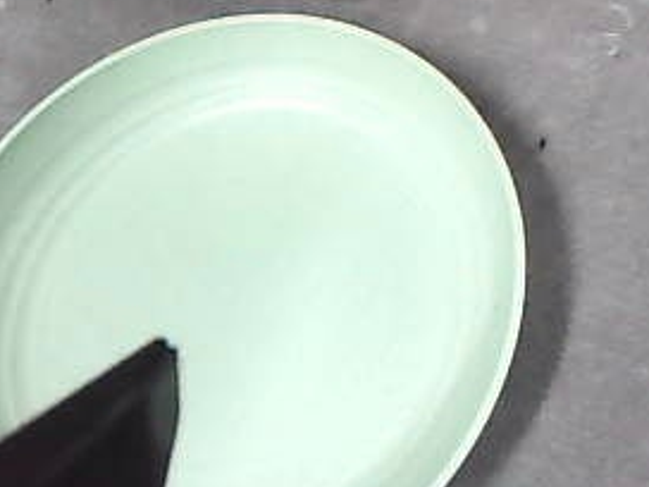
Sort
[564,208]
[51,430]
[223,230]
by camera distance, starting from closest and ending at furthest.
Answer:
[51,430] < [564,208] < [223,230]

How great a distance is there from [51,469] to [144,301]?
0.281 metres

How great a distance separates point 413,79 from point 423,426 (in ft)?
0.375

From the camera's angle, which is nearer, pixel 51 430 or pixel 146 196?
pixel 51 430

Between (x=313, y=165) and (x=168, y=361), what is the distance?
0.260 m

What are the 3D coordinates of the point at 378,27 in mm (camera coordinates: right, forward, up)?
(20, 401, 81)

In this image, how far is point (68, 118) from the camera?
390 mm

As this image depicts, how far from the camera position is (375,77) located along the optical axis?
1.219 ft

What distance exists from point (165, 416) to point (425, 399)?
0.710ft

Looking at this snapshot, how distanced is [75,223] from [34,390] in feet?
0.191

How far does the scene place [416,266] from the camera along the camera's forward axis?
354mm

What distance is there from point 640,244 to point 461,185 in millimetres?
61

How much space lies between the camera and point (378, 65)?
370mm

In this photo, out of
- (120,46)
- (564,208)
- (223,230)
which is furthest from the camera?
(120,46)

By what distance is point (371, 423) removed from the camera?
33.6cm

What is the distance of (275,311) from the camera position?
1.184 ft

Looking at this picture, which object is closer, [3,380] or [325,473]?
[325,473]

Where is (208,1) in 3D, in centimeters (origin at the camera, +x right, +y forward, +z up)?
(-4.6, 42.6, 9.6)

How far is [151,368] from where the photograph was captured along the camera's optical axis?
11.8 cm

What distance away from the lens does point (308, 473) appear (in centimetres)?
33.6

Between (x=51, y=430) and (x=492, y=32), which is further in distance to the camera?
(x=492, y=32)

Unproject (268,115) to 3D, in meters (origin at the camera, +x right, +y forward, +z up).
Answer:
(-0.021, 0.392, 0.046)

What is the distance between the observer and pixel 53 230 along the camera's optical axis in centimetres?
39.0
